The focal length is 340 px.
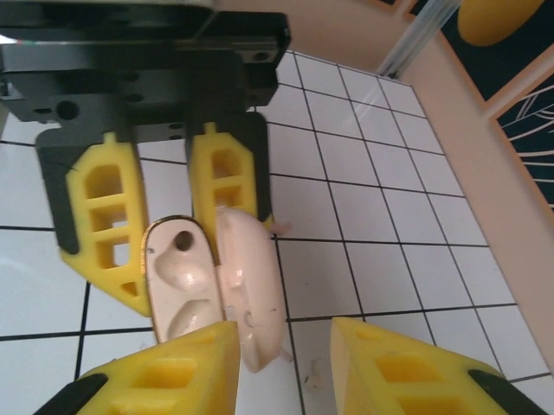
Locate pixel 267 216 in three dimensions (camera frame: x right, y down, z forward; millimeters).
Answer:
(-3, 2, 128)

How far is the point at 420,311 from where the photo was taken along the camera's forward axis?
1.484 ft

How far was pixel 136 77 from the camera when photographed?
11.0 centimetres

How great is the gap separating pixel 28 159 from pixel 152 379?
1.243ft

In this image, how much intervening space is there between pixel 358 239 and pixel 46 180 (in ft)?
1.381

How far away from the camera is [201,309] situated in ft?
0.373

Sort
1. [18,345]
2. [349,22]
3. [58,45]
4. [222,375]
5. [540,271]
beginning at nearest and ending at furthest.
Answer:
[222,375] < [58,45] < [18,345] < [540,271] < [349,22]

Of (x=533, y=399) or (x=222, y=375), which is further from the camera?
(x=533, y=399)

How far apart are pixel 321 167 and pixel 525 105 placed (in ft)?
1.154

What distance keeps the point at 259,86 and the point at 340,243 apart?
347mm

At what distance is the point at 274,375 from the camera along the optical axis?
34.0 centimetres

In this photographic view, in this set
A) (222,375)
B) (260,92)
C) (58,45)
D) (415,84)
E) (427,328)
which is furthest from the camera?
(415,84)

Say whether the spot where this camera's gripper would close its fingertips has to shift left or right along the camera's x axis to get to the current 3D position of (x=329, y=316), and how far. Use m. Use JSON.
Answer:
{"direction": "right", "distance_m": 0.059}

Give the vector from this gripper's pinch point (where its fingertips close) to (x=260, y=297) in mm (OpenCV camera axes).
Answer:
(-7, -9, 8)

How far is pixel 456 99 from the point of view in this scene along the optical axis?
0.666 metres

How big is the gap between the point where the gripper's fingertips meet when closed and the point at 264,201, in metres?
0.051

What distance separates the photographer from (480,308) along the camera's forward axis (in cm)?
49.9

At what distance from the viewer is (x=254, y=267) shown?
0.335ft

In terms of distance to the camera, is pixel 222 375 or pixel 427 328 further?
pixel 427 328

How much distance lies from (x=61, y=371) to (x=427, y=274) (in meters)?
0.451

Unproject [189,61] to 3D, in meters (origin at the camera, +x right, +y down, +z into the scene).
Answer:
(-0.029, -0.049, 0.111)

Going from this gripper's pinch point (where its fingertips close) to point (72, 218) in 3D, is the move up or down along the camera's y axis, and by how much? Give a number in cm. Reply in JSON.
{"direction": "up", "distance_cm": 3.2}

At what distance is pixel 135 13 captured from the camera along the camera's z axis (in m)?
0.098

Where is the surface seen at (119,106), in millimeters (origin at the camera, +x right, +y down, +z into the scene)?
(-49, -32, 105)

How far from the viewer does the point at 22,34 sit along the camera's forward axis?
0.318 feet

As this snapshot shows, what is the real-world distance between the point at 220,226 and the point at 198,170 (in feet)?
0.067

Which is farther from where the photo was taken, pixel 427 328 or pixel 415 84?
pixel 415 84
